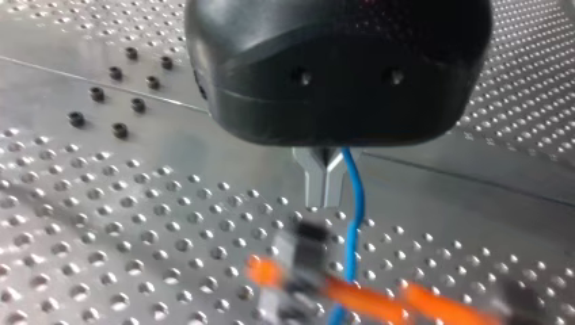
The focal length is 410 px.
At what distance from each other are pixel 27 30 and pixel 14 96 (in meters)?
0.09

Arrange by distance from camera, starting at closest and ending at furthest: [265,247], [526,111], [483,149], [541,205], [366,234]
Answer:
[265,247], [366,234], [541,205], [483,149], [526,111]

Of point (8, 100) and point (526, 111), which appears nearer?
point (8, 100)

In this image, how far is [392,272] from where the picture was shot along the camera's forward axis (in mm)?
253

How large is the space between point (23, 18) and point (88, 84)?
110 millimetres

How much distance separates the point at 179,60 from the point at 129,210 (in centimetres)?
16.5

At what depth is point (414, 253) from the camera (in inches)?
10.47

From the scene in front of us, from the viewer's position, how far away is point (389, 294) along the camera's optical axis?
0.24m

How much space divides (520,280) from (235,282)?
0.603ft

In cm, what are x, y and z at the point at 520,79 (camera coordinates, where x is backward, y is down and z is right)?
(-46.1, -10.3, 25.5)

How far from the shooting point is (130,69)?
33.7cm

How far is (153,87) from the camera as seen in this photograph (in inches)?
12.84

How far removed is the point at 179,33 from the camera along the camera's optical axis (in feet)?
1.27

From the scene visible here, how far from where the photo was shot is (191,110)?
1.043 ft

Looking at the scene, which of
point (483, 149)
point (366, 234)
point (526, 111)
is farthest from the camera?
point (526, 111)

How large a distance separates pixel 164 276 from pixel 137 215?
44 mm

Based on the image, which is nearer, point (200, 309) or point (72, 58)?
point (200, 309)

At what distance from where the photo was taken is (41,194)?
24.5 centimetres

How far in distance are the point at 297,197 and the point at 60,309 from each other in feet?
0.49

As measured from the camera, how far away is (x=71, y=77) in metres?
0.32

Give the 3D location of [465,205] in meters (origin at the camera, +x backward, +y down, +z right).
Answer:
(-0.307, 0.025, 0.130)

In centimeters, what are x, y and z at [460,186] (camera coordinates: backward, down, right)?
(-32.0, 1.1, 13.1)

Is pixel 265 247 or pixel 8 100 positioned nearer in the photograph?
pixel 265 247
